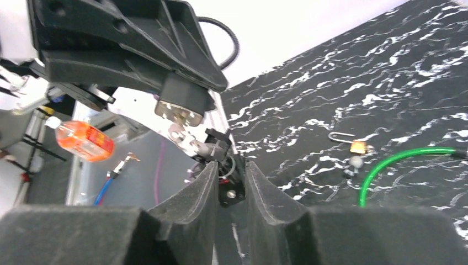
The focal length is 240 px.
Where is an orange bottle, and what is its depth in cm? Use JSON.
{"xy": [80, 138], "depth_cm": 70.0}
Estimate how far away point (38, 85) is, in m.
1.09
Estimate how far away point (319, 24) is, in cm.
72.8
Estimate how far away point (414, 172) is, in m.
0.47
